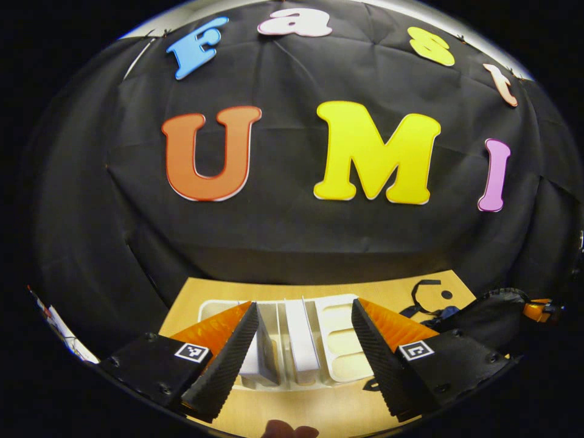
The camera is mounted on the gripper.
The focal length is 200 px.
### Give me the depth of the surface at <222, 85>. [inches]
13 inches

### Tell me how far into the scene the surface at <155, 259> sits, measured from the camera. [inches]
22 inches

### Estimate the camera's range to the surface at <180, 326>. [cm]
37 centimeters

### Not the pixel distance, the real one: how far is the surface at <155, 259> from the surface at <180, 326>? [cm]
31 centimeters

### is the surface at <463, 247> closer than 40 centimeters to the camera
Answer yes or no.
no

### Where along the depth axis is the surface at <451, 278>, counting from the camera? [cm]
53 centimeters

